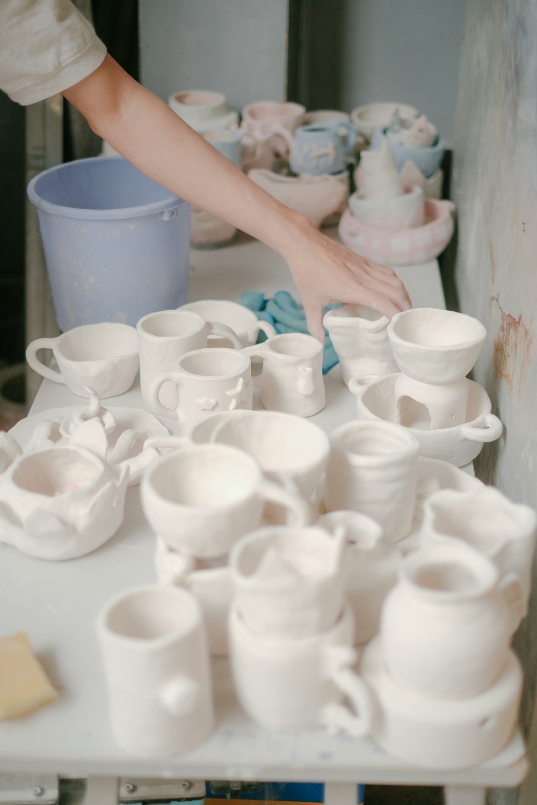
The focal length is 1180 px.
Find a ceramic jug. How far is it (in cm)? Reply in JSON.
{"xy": [446, 622], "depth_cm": 88.6}
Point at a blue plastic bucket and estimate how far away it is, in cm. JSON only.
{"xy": [110, 241], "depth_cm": 146.9}
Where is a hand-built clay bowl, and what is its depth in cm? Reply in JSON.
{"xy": [438, 439], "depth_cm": 120.9}
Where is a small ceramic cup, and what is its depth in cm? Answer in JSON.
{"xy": [211, 499], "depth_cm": 100.4}
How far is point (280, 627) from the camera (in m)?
0.901
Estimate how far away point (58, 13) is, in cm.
130.1
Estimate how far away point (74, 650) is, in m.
1.018
